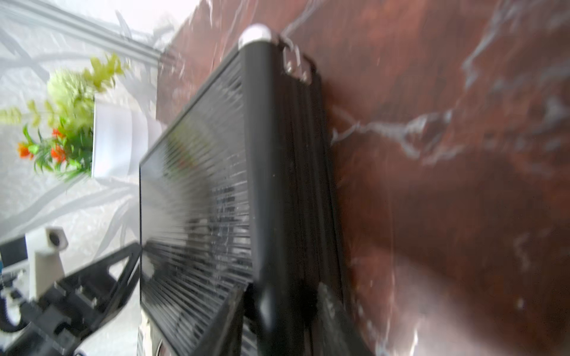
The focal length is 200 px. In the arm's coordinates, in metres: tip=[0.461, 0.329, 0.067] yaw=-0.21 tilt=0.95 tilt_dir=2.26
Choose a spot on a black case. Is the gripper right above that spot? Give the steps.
Black case: pixel (240, 221)
Going straight down, the gripper lands at: (279, 293)
Gap right in the image ≈ -0.018 m
Gap up in the image ≈ 0.030 m
Image right, in the arm's axes = (cos(yaw), sin(yaw)) = (cos(-0.21), sin(-0.21)) = (0.978, -0.208)
Image up, in the arm's axes = (-sin(yaw), cos(yaw)) = (0.208, 0.978)
Move = gap right × image right + gap up × image up = -0.018 × (0.978, -0.208) + 0.030 × (0.208, 0.978) = (-0.011, 0.033) m
Goal = tip + move = (0.461, 0.329) + (-0.011, 0.033) = (0.450, 0.362) m
Length of the move = √((-0.011)² + 0.033²) = 0.035 m
Lined up (within 0.02 m)? 0.035 ≥ 0.02, so no
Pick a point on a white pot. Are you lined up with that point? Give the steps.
White pot: pixel (125, 132)
Going straight down, the gripper lands at: (279, 293)
Gap right in the image ≈ -0.344 m
Gap up in the image ≈ 0.136 m
Image right, in the arm's axes = (cos(yaw), sin(yaw)) = (cos(-0.21), sin(-0.21)) = (0.978, -0.208)
Image up, in the arm's axes = (-sin(yaw), cos(yaw)) = (0.208, 0.978)
Move = gap right × image right + gap up × image up = -0.344 × (0.978, -0.208) + 0.136 × (0.208, 0.978) = (-0.308, 0.205) m
Goal = tip + move = (0.461, 0.329) + (-0.308, 0.205) = (0.153, 0.534) m
Length of the move = √((-0.308)² + 0.205²) = 0.370 m
Lined up (within 0.02 m)? 0.370 ≥ 0.02, so no
